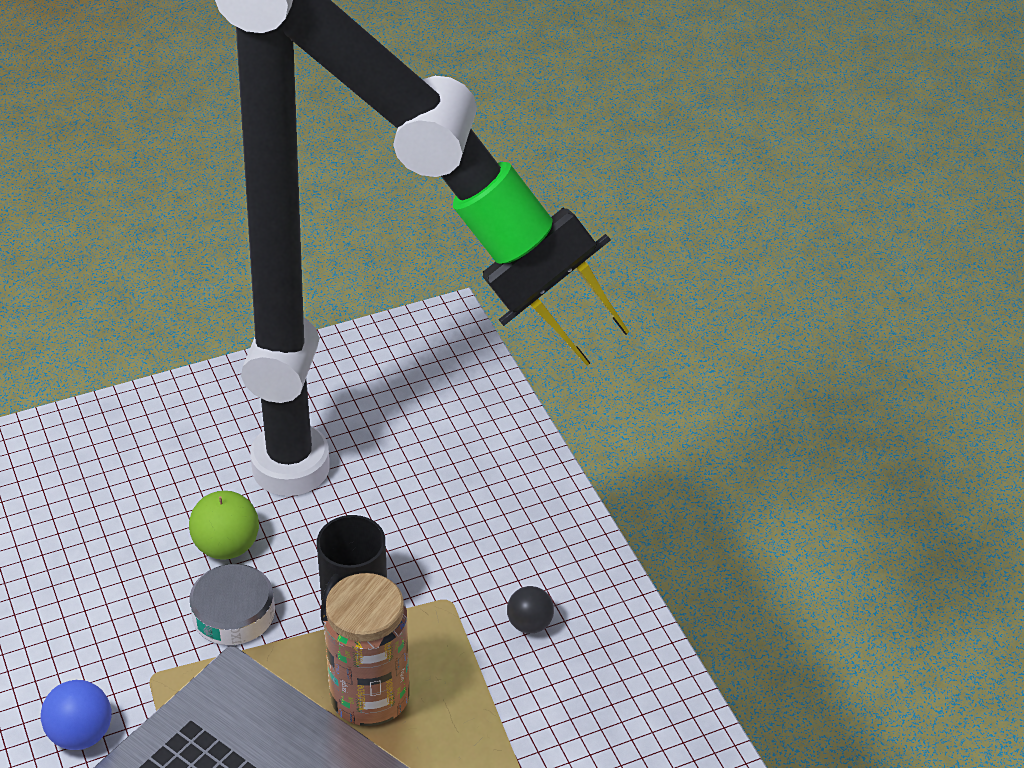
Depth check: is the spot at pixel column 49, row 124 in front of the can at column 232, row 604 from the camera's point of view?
No.

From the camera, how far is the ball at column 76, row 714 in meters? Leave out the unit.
1.8

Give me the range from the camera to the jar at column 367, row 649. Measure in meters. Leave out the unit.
1.8

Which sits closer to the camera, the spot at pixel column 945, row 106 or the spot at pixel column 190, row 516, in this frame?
spot at pixel column 190, row 516

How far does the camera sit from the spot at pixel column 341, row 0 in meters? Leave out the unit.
4.1

